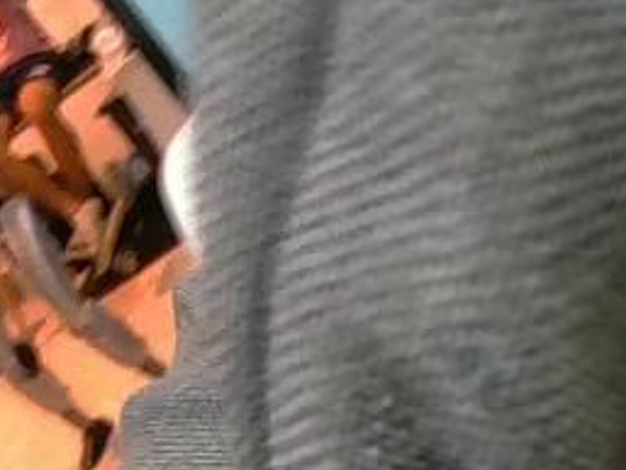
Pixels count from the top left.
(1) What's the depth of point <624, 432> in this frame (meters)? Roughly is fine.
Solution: approx. 0.06 meters
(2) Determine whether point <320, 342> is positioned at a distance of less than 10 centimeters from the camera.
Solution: yes
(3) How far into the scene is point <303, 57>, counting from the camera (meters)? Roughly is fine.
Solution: approx. 0.06 meters
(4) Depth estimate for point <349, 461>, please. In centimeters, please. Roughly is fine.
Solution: approx. 6 centimeters
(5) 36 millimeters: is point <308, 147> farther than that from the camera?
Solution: yes
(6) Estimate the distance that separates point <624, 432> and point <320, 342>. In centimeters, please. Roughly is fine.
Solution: approx. 2 centimeters
